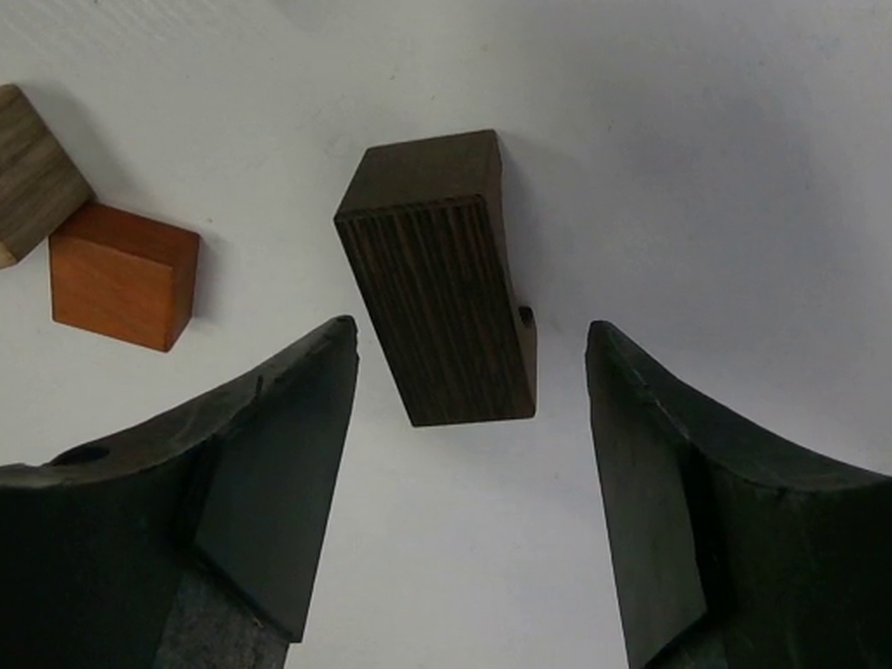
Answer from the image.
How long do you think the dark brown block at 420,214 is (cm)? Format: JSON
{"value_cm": 6.4}
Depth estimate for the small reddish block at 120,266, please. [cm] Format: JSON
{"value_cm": 15.7}
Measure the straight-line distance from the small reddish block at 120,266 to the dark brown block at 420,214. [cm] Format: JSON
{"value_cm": 8.0}
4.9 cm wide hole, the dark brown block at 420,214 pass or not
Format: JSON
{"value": true}
